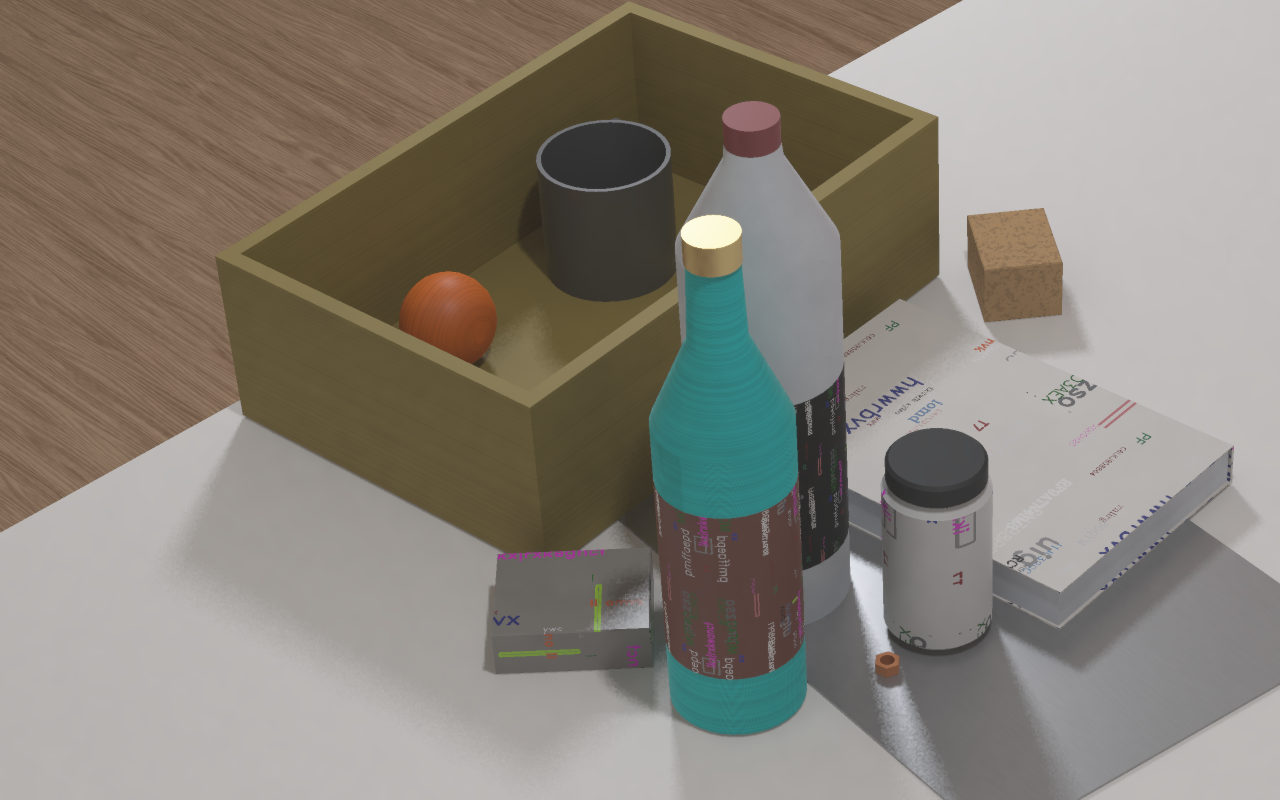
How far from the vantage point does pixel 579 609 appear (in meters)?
1.72

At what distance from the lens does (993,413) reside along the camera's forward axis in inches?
72.52

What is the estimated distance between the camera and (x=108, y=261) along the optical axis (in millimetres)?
3272

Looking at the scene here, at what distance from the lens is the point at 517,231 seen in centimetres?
206.5

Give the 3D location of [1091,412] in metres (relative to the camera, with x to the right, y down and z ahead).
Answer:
(0.269, 0.007, 1.837)

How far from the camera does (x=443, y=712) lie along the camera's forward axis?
1.70 m

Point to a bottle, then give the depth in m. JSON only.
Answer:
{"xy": [727, 506], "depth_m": 1.577}

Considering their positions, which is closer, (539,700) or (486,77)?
(539,700)

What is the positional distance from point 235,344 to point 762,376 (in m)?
0.46

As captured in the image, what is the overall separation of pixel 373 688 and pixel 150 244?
1.65 meters

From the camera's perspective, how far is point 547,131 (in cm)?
205.1

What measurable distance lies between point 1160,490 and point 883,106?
333 millimetres

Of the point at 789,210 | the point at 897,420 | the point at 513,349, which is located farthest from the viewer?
the point at 513,349

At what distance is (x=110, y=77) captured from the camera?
11.769 ft

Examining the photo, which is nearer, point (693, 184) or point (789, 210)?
point (789, 210)

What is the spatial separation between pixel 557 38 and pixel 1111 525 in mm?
1943

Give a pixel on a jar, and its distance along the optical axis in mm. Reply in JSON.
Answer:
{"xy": [937, 539], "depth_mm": 1661}

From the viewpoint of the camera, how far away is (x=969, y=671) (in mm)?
1699

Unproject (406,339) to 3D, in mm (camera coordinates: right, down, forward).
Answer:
(-135, -35, 1781)
